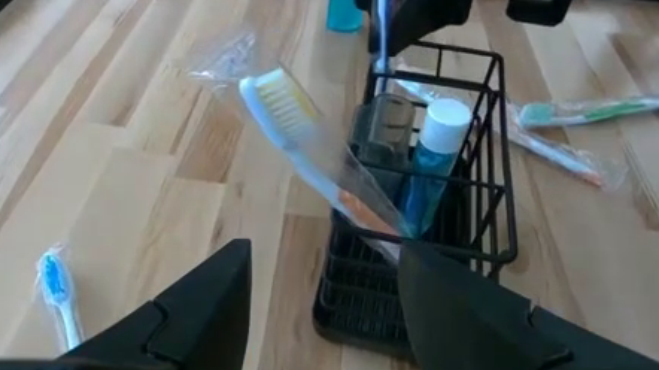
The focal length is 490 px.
In this image, the small blue bottle seen at (446, 127) sits on the gripper's right.
The left-right offset of the toothbrush seen at (55, 273) with respect to the end effector is 0.137 meters left.
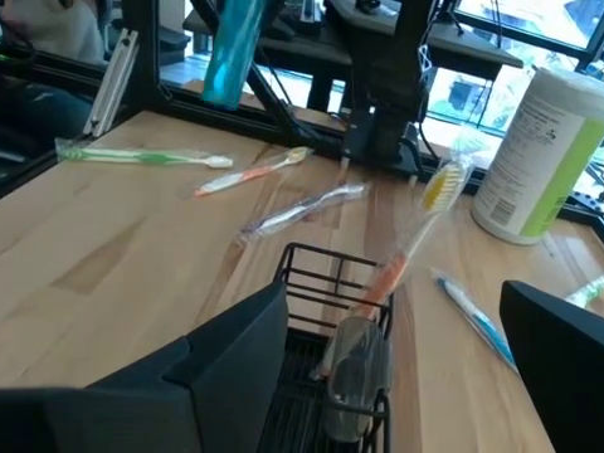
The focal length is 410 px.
In this image, the blue toothbrush sits on the gripper's right.
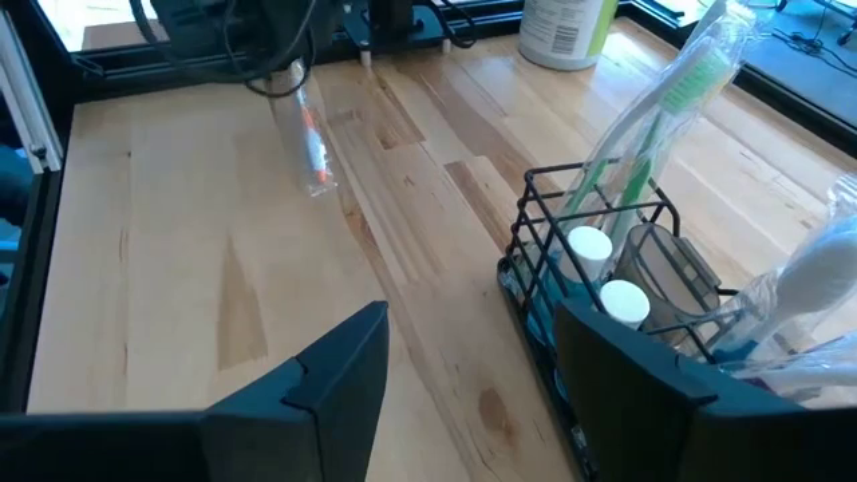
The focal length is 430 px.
In this image, the rack seen at (518, 261) sits on the gripper's right.
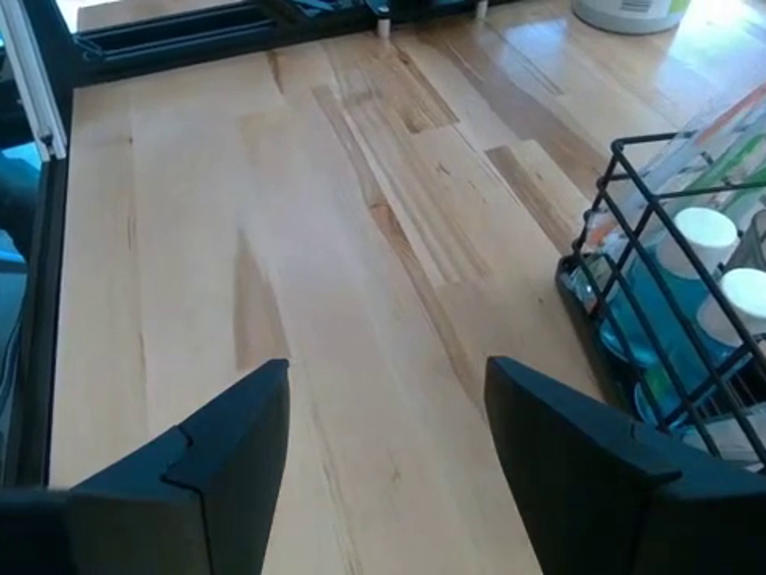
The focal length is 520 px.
In this image, the rack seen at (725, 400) sits on the gripper's right.
